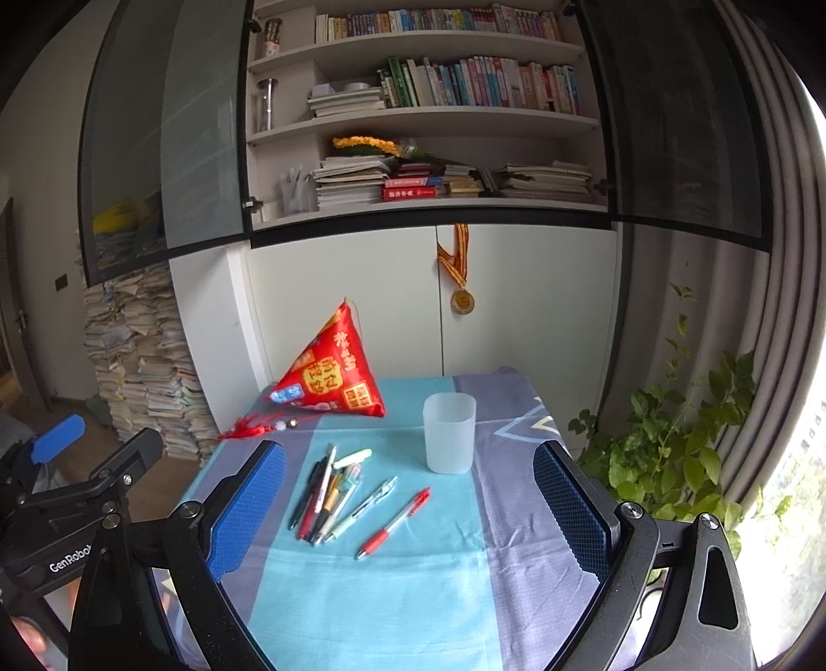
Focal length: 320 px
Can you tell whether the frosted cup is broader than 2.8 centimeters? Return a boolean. true
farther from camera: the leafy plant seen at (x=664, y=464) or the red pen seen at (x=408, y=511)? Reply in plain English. From the camera's viewpoint, the farther of the leafy plant seen at (x=664, y=464) and the red pen seen at (x=408, y=511) is the leafy plant.
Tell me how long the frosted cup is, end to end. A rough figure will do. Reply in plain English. In real life, the frosted cup is about 11 centimeters long.
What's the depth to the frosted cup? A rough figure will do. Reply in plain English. The camera sees the frosted cup at a depth of 44 centimeters.
